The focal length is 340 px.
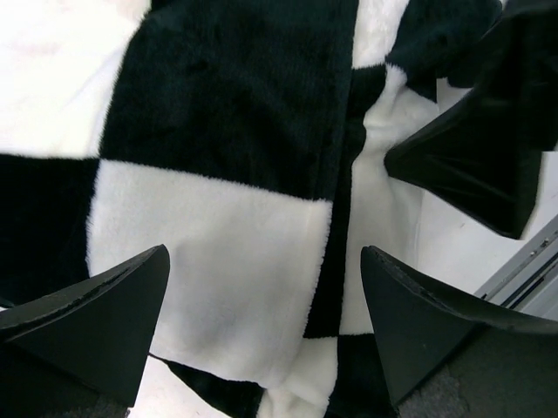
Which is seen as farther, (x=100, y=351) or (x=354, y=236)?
(x=354, y=236)

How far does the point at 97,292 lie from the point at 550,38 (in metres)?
0.150

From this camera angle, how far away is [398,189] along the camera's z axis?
208 mm

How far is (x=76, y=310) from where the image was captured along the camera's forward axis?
8.3cm

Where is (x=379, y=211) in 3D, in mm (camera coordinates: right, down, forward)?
(62, -1, 205)

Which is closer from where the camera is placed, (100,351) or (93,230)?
(100,351)

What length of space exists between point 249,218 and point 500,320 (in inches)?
5.22

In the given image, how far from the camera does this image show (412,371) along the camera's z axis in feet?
0.310

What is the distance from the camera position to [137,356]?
0.386 ft

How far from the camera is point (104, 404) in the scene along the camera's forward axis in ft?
0.314

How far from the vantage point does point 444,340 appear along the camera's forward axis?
0.076 m

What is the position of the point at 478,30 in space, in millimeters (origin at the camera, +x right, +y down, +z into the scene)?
(124, -111, 208)

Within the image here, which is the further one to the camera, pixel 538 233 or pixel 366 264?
pixel 538 233

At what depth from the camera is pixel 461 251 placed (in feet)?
1.106

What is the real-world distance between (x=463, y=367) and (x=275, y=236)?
0.413ft

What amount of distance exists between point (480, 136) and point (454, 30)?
0.352 feet

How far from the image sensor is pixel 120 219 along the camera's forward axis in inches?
7.55
